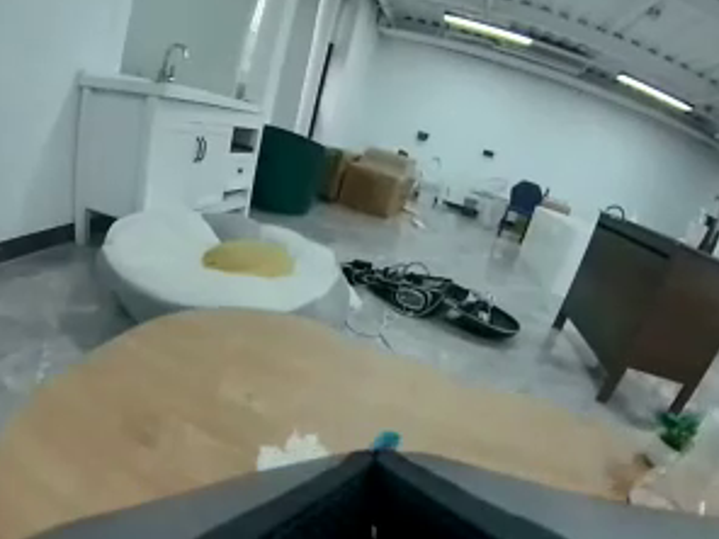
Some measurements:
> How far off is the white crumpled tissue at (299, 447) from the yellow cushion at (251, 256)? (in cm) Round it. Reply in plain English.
The 3D distance between the yellow cushion at (251, 256) and the white crumpled tissue at (299, 447) comes to 106 cm.
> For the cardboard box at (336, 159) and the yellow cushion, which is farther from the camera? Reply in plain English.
In terms of distance to the camera, between the cardboard box at (336, 159) and the yellow cushion the larger belongs to the cardboard box.
